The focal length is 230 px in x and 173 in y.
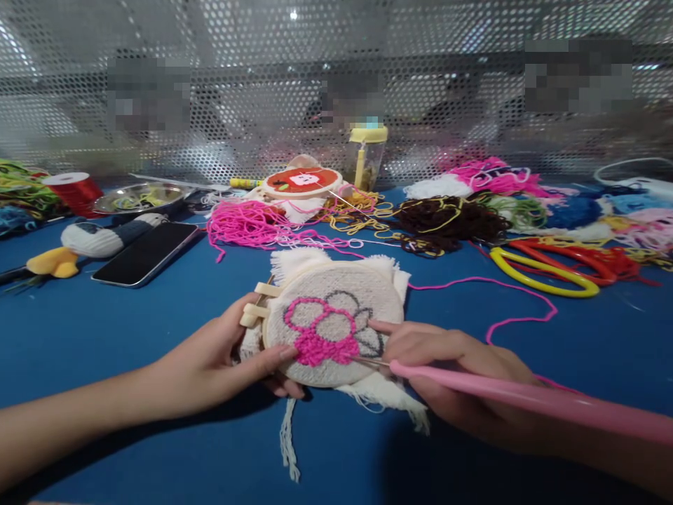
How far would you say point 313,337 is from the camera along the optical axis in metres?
0.168

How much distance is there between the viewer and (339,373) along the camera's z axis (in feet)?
0.578

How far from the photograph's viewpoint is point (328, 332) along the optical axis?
0.578 feet

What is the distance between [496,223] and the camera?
358 millimetres

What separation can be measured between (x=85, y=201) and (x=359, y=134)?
0.535m

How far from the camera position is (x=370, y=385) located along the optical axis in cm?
18.0

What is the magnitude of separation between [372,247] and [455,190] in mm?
252

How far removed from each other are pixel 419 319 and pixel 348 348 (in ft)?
0.327

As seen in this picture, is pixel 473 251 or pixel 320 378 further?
pixel 473 251

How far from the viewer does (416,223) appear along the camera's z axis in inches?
15.13

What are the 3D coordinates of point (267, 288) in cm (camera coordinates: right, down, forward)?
(-4.9, 3.4, 15.5)

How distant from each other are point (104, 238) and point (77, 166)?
20.39 inches

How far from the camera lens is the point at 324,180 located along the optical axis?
1.412 feet

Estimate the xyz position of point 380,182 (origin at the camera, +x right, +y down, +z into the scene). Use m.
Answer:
(0.101, -0.220, 0.562)

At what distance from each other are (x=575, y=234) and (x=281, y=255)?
44.8 cm

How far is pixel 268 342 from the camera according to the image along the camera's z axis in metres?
0.152

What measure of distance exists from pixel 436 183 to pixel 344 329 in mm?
462

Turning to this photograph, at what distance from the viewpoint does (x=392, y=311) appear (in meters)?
0.207

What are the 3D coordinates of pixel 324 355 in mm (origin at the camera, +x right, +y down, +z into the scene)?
(-10, 101, 170)
